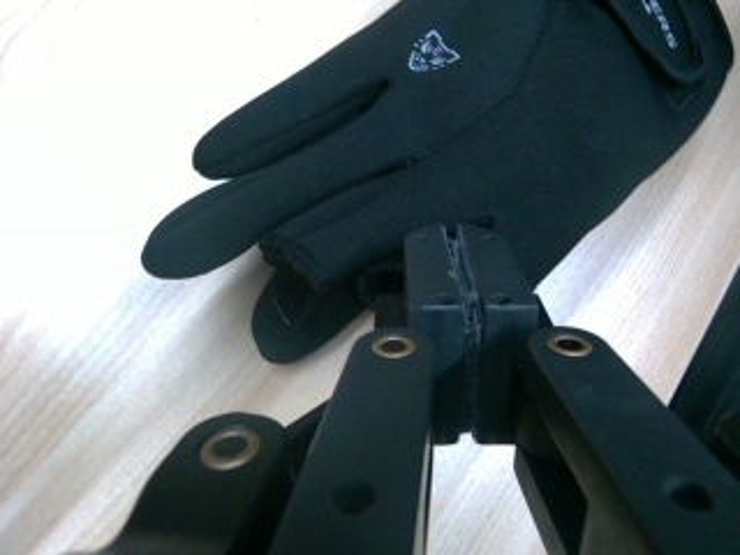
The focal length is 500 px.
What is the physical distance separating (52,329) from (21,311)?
0.01 meters

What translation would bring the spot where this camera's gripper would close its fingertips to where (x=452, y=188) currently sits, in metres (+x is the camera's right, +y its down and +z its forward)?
(0.015, -0.028, 0.074)

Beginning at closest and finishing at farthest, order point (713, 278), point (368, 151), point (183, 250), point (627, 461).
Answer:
point (627, 461) < point (183, 250) < point (368, 151) < point (713, 278)

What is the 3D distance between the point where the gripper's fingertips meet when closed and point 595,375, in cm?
4.6

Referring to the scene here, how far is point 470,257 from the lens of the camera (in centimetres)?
10.2

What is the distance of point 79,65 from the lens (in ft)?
0.65

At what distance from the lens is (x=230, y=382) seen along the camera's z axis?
0.18 m

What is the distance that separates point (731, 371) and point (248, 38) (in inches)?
10.23

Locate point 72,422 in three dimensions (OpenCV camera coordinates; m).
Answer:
(-0.095, 0.047, 0.171)

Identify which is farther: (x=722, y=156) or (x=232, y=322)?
(x=722, y=156)

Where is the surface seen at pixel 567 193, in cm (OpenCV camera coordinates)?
(7.9, -3.4, 19.3)

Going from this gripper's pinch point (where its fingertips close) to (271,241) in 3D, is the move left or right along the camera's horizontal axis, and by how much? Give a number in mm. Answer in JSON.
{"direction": "left", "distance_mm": 46}

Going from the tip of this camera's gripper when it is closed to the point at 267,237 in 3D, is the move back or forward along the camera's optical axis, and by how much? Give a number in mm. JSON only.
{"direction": "forward", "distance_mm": 61}

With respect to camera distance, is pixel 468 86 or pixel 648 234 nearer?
pixel 468 86

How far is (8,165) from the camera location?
0.19 meters

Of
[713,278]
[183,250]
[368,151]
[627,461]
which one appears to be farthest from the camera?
[713,278]

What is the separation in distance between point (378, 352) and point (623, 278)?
17.0 centimetres

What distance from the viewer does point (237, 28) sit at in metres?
0.21

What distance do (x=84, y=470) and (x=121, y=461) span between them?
0.01 meters

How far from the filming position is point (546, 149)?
0.19 metres

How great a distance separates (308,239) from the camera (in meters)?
0.17

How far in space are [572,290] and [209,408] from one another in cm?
14.7

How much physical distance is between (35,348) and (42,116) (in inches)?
3.28

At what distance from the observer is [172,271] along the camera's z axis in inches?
6.23

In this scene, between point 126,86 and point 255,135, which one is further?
point 126,86

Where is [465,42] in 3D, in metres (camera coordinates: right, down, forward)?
(0.037, -0.091, 0.191)

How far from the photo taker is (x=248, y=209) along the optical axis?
0.17 m
